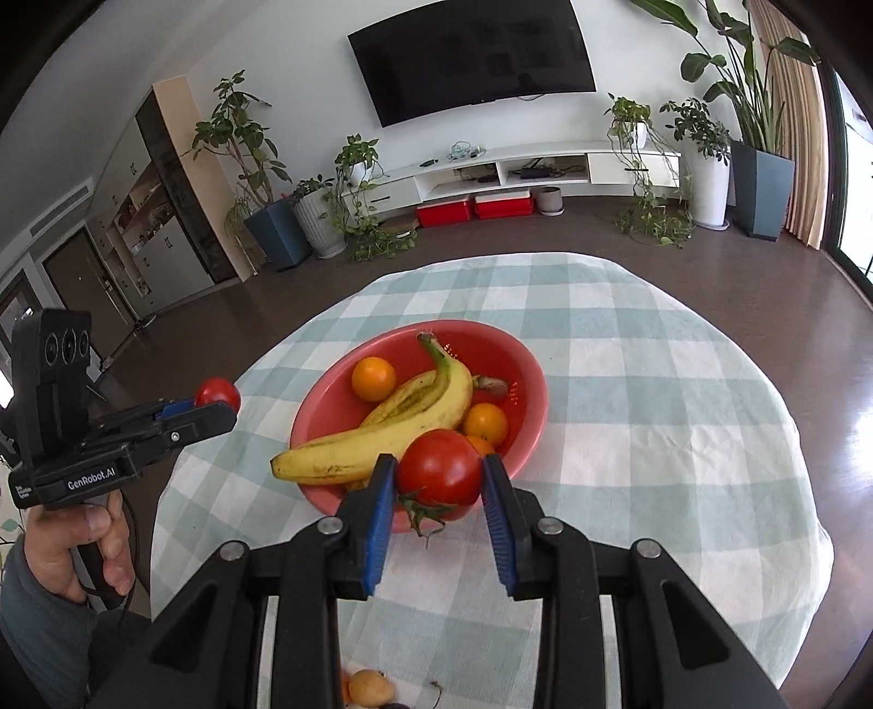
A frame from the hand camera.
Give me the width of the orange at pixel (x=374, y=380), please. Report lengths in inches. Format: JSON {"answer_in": 1.5}
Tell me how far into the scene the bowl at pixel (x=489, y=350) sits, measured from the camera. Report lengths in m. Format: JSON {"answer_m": 0.271}
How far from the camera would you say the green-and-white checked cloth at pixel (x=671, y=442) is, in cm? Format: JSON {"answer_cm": 20.9}
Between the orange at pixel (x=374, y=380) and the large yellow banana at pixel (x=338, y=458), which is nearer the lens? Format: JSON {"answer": "large yellow banana"}
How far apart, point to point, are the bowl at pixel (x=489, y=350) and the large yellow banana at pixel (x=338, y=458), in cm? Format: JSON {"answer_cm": 14.8}
